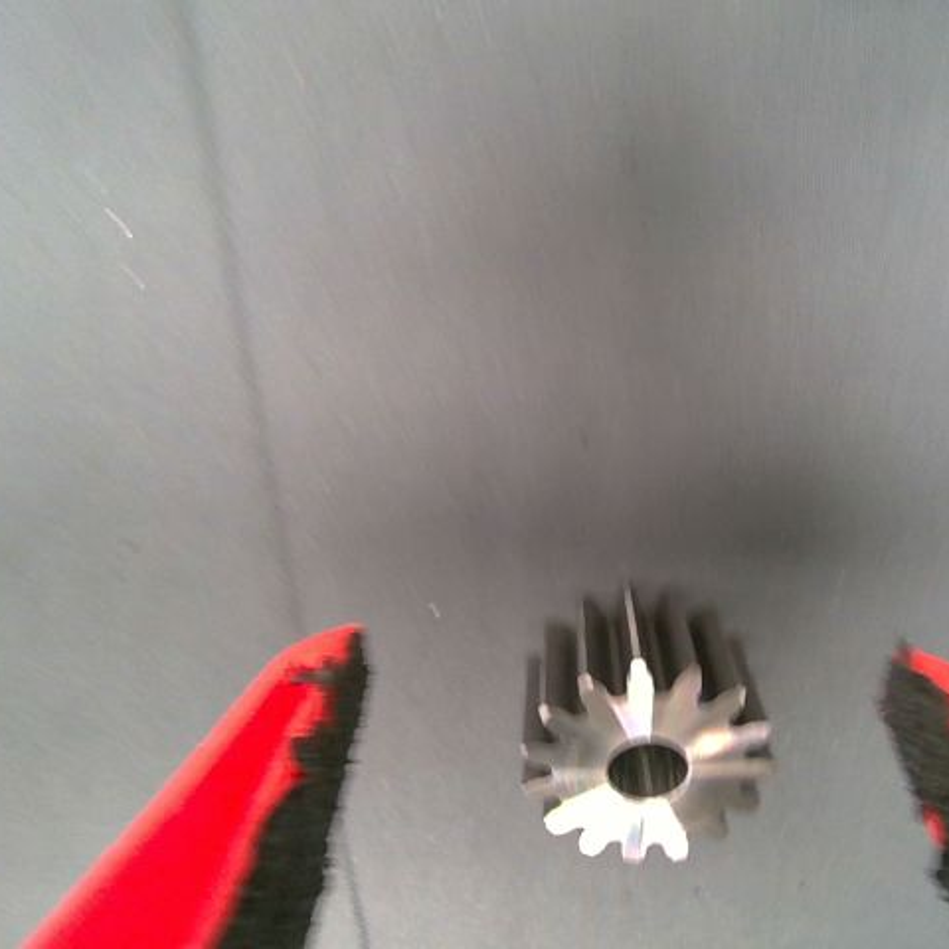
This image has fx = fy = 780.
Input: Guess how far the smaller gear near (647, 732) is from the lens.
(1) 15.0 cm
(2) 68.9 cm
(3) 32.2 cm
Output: 1
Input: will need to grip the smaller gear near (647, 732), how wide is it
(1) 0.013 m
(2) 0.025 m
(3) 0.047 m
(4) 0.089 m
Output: 3
